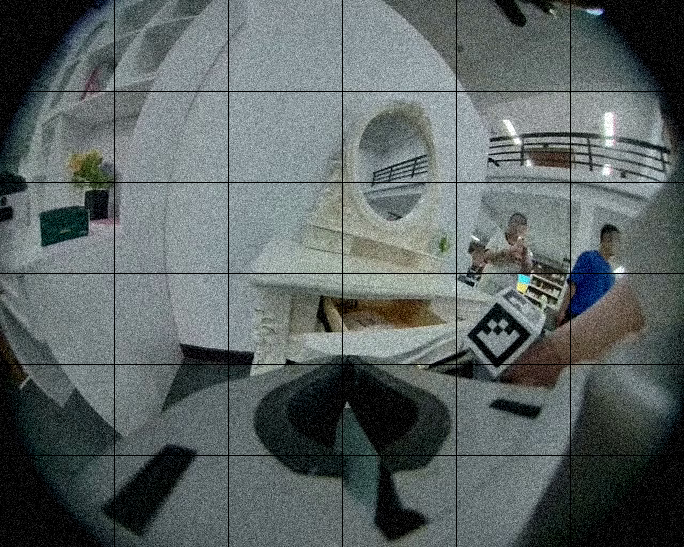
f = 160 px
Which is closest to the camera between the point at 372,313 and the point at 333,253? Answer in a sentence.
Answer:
When the point at 372,313 and the point at 333,253 are compared by distance to the camera, the closer is the point at 372,313.
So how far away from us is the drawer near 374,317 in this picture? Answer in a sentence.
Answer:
In camera coordinates, the drawer near 374,317 has a depth of 47.5 centimetres.
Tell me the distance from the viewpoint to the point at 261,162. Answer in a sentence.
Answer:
Seen from the camera, the point at 261,162 lies at a depth of 52.7 centimetres.
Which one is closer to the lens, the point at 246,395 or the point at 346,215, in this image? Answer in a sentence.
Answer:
Weighing the point at 246,395 against the point at 346,215 for camera distance, the nearer is the point at 246,395.
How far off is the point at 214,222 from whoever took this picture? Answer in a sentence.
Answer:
The distance between the lens and the point at 214,222 is 54.6 centimetres.
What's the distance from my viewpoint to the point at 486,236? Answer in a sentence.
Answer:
The range from the camera to the point at 486,236 is 463.5 centimetres.
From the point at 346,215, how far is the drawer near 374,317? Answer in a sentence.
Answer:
A string stretched from the point at 346,215 to the drawer near 374,317 would measure 44.1 centimetres.
